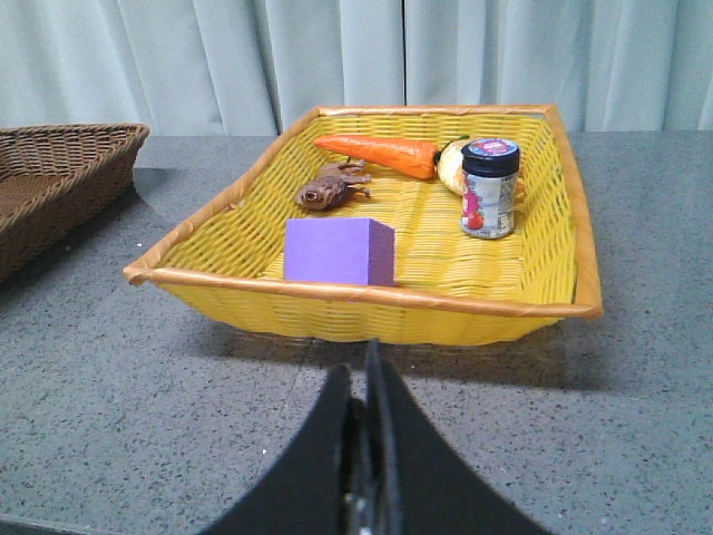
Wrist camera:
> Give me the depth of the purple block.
0.347 metres
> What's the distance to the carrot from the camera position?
0.604 metres
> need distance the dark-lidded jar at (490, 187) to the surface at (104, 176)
0.405 metres
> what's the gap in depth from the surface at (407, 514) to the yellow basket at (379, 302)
0.253 metres
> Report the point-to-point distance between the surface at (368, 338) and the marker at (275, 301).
marker not found
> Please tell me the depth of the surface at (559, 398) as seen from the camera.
0.335 metres
